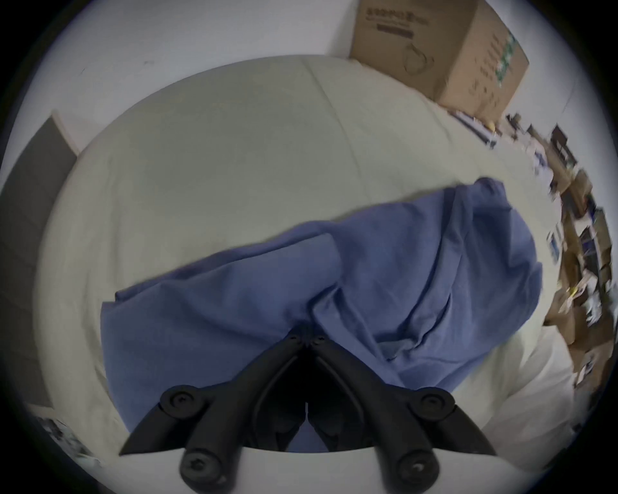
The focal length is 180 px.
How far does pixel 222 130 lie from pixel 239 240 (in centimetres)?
16.6

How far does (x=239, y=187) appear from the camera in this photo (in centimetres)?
14.7

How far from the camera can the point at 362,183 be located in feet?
0.511

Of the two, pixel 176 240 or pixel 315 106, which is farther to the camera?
pixel 315 106

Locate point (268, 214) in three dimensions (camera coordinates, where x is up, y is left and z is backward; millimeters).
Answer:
(26, 32, -138)

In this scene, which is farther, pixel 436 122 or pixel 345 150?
pixel 436 122

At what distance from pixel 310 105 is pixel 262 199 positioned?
0.190 meters

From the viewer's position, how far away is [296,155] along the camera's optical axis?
16.6 centimetres

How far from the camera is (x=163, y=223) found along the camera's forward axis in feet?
0.431

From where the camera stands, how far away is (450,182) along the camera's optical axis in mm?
173

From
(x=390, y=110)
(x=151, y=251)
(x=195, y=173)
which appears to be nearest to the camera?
(x=151, y=251)

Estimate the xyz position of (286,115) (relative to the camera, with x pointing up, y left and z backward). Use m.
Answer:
(0.175, 0.031, -0.200)

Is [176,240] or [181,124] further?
[181,124]

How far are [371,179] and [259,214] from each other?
10.7cm

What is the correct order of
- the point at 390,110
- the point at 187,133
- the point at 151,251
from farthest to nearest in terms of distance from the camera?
the point at 390,110, the point at 187,133, the point at 151,251

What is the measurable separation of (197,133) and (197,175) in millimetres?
94

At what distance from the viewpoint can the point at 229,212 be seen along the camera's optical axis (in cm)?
13.7

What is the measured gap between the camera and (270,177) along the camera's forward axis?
153 mm

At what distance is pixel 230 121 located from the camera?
194 mm

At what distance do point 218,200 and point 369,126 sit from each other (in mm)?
209

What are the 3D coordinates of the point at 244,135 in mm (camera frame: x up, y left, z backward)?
(132, 76, -180)

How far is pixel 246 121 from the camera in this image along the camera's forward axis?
0.193 meters

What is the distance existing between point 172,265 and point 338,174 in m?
0.163
